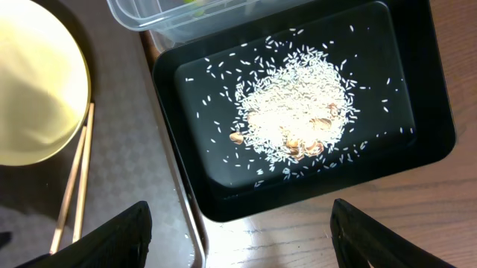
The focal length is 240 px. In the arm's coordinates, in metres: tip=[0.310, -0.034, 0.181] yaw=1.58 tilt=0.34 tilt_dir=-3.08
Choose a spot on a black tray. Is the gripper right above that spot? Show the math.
Black tray: pixel (388, 47)
Going straight down, the gripper lands at: (240, 147)
Offset right in the image ≈ 0.164 m
Offset up in the image ≈ 0.114 m
Image right, in the arm's axes = (cos(yaw), sin(yaw)) = (cos(1.58), sin(1.58)) = (-0.009, 1.000)
Image up, in the arm's axes = (-sin(yaw), cos(yaw)) = (-1.000, -0.009)
Move = offset right × image right + offset up × image up = 0.164 × (-0.009, 1.000) + 0.114 × (-1.000, -0.009) = (-0.115, 0.163) m
Target = tip + move = (0.310, -0.034) + (-0.115, 0.163) = (0.195, 0.129) m
Length of the move = √((-0.115)² + 0.163²) = 0.199 m
Lined up (within 0.02 m)? 0.199 ≥ 0.02, so no
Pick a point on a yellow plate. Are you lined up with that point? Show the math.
Yellow plate: pixel (45, 85)
Going straight down, the gripper lands at: (240, 147)
Offset right in the image ≈ -0.226 m
Offset up in the image ≈ 0.071 m
Image right, in the arm's axes = (cos(yaw), sin(yaw)) = (cos(1.58), sin(1.58)) = (-0.009, 1.000)
Image up, in the arm's axes = (-sin(yaw), cos(yaw)) = (-1.000, -0.009)
Move = offset right × image right + offset up × image up = -0.226 × (-0.009, 1.000) + 0.071 × (-1.000, -0.009) = (-0.069, -0.227) m
Target = tip + move = (0.310, -0.034) + (-0.069, -0.227) = (0.241, -0.261) m
Length of the move = √((-0.069)² + (-0.227)²) = 0.237 m
Lined up (within 0.02 m)? 0.237 ≥ 0.02, so no
